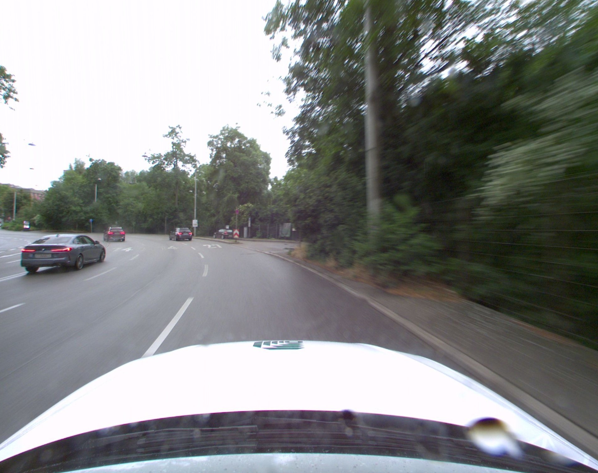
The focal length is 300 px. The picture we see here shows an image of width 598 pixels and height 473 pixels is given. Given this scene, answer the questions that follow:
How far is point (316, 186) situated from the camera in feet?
40.2

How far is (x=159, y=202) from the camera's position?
63.8m

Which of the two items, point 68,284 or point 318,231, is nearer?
point 68,284

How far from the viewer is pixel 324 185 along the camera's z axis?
12292 mm

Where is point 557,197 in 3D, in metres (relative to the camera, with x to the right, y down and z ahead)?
(3.33, -0.51, 4.24)

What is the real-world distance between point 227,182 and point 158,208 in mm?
22284

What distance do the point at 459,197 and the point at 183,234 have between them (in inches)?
1175

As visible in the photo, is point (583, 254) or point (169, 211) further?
point (169, 211)

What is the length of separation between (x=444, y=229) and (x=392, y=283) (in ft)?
7.21

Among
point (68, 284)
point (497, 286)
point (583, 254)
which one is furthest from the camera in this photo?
point (68, 284)

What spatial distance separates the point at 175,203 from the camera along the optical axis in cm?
6856

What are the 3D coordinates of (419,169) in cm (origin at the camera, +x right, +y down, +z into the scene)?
(327, -184, 865)

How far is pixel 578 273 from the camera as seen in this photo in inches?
185

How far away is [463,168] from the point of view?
7641mm

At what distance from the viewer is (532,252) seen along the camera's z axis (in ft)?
19.2

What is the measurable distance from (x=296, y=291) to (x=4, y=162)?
33.9m

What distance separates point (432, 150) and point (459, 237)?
6.83 feet

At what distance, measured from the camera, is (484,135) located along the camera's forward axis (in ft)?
28.8

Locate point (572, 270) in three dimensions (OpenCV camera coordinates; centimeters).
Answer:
(383, 46, 468)

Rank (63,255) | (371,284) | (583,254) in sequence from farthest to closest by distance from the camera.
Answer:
(63,255), (371,284), (583,254)

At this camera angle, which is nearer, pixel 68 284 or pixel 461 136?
pixel 461 136

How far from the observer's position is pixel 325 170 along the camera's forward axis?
13.4 m

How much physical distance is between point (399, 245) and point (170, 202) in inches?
2717
